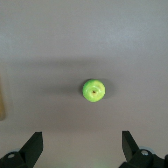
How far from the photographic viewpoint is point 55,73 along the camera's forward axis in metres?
0.532

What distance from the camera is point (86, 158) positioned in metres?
0.623

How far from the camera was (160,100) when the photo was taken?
515 millimetres

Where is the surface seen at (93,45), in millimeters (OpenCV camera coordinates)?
(34, -141, 489)

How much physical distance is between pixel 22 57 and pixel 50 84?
0.483 feet

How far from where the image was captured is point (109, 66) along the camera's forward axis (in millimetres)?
502

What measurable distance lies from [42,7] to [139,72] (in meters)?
0.414

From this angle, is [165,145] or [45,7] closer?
[45,7]

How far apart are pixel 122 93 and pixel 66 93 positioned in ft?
0.743

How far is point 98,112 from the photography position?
0.557 metres

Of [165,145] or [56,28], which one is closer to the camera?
[56,28]

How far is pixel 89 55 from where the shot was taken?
0.500 m

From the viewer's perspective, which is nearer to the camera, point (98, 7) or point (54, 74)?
point (98, 7)

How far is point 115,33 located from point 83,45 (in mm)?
120

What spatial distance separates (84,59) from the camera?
1.661 feet

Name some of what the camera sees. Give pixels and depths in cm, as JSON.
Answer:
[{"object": "apple", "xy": [93, 90], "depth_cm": 46.6}]

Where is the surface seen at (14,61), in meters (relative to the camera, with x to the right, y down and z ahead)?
(-0.268, -0.086, 0.536)

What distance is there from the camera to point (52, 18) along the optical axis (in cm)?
48.0
